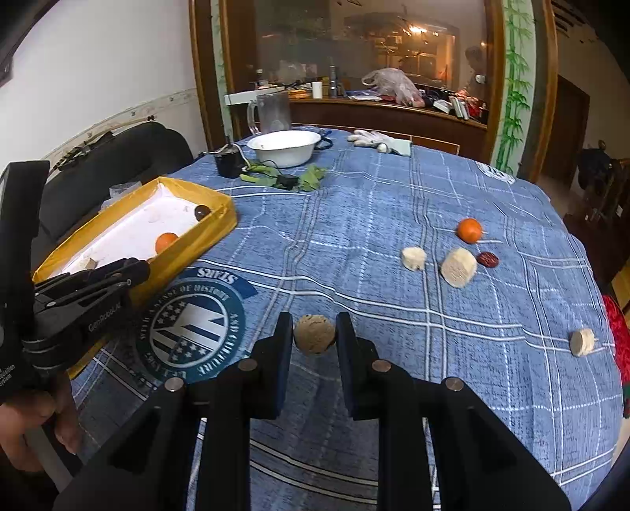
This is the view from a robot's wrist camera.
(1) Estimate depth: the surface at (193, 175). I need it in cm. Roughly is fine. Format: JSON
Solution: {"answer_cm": 46}
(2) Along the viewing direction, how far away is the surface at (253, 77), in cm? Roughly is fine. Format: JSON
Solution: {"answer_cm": 104}
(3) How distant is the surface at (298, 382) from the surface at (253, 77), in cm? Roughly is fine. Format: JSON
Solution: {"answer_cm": 144}
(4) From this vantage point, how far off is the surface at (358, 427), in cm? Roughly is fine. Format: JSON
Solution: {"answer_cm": 14}
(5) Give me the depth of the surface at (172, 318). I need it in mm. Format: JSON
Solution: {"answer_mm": 211}
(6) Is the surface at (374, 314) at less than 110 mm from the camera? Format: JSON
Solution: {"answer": false}
